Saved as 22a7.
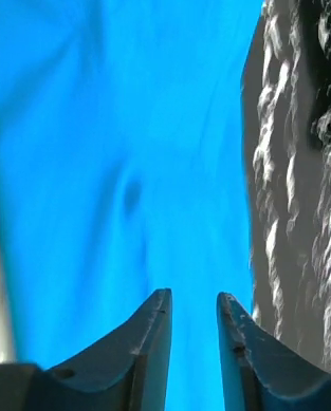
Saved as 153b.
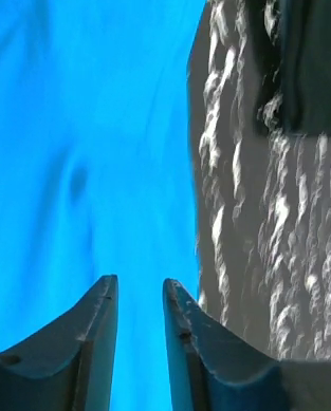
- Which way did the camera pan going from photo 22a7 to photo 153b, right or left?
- right
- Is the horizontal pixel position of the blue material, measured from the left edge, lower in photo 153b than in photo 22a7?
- yes
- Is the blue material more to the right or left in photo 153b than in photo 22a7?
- left
